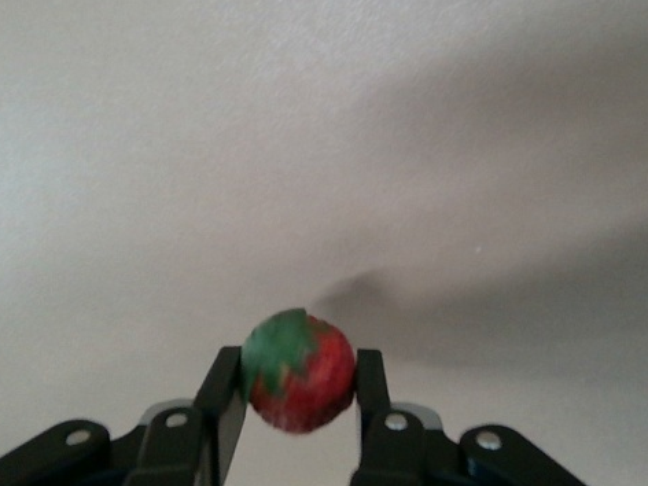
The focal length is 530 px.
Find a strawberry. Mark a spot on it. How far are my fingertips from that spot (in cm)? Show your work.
Where the fingertips would meet: at (302, 379), depth ≈ 16.4 cm
Strawberry: at (298, 359), depth ≈ 13.9 cm
Forward = object depth − fingertip depth = 13.9 − 16.4 = -2.5 cm
Right of the fingertips ≈ 0.1 cm
Down from the fingertips ≈ -1.4 cm
Distance = √(forward² + right² + down²) = √((-2.5)² + 0.1² + (-1.4)²) = 2.9 cm
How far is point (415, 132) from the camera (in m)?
0.162
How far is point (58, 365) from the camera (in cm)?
24.2
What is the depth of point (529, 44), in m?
0.145
